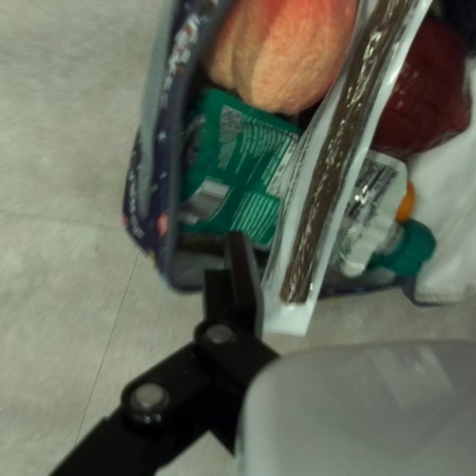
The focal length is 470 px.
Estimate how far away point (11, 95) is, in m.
0.239
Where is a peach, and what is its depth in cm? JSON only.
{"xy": [278, 55], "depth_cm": 19.0}
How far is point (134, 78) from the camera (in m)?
0.254
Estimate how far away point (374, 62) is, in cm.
15.3
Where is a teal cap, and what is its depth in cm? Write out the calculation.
Pixel: (404, 260)
Edges: (391, 270), (426, 227)
Size in pixels = sqrt((426 - 391)**2 + (270 - 227)**2) = 55 px
Actual size ~ 3.1 cm
Distance = focal length * actual size / size in pixels = 470 * 3.1 / 55 = 26.5 cm
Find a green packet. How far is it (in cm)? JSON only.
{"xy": [239, 139], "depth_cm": 21.8}
